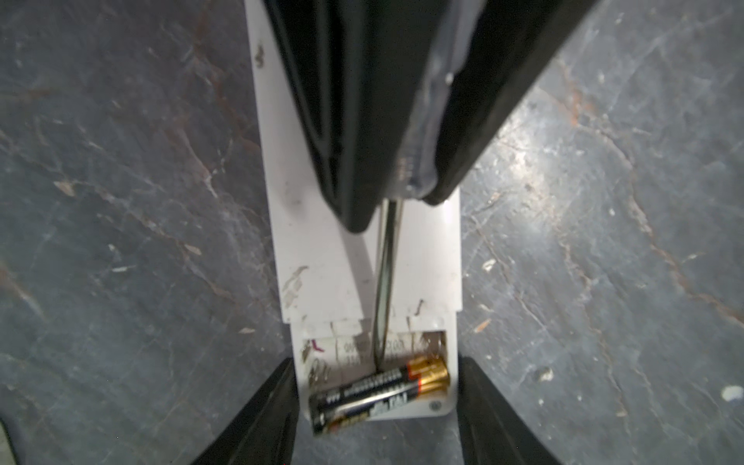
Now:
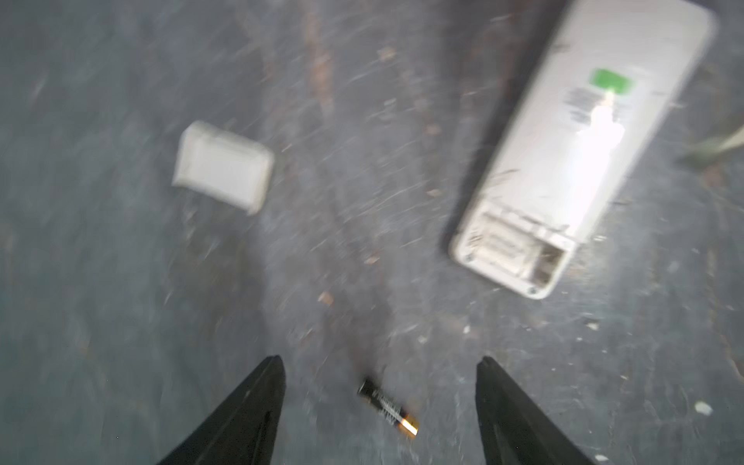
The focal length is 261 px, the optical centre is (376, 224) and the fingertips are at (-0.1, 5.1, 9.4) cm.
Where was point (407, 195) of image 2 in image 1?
[215, 354]
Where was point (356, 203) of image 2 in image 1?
[155, 403]
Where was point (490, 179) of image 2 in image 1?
[281, 295]
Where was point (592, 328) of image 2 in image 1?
[548, 378]
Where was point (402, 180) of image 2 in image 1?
[194, 339]
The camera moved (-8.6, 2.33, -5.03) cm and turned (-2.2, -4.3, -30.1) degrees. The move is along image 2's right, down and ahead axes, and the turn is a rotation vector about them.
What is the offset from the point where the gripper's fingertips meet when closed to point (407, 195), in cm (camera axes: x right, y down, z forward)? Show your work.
In image 1: (215, 354)
Lens distortion: small
With the camera's turn undone = (215, 354) rotated by (2.2, 4.3, 30.1) degrees = (204, 249)
Shift in x = 204 − 407 = -203 px
Pixels from centre = 204 − 376 = -172 px
Depth = (focal length × move right − pixels from centre × move ahead) / shift = (261 × (-8.6) − (-172) × (-5.03)) / (-203) = (-2244.6 − 865.16) / (-203) = -3109.76 / (-203) = 15.3 cm
Right of the camera = (x − centre x) × depth / focal length = (407 − 376) × 15.3 / 261 = 1.8 cm
Down from the camera = (y − centre y) × depth / focal length = (195 − 224) × 15.3 / 261 = -1.7 cm
Offset = (right, down, depth) − fingertips = (1.8, -1.7, 15.3) − (-0.1, 5.1, 9.4) = (1.9, -6.8, 5.9) cm
Would closing now pinch that exact spot? no
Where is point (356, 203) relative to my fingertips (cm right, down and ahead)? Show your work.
In image 1: (155, 403)
Lens distortion: small
With the camera's turn undone = (155, 403) rotated by (2.2, 4.3, 30.1) degrees = (138, 260)
Shift in x = 138 − 356 = -218 px
Pixels from centre = 138 − 376 = -238 px
Depth = (focal length × move right − pixels from centre × move ahead) / shift = (261 × (-8.6) − (-238) × (-5.03)) / (-218) = (-2244.6 − 1197.14) / (-218) = -3441.74 / (-218) = 15.8 cm
Right of the camera = (x − centre x) × depth / focal length = (356 − 376) × 15.8 / 261 = -1.2 cm
Down from the camera = (y − centre y) × depth / focal length = (203 − 224) × 15.8 / 261 = -1.3 cm
Offset = (right, down, depth) − fingertips = (-1.2, -1.3, 15.8) − (-0.1, 5.1, 9.4) = (-1.1, -6.4, 6.4) cm
Would closing now pinch that exact spot? no
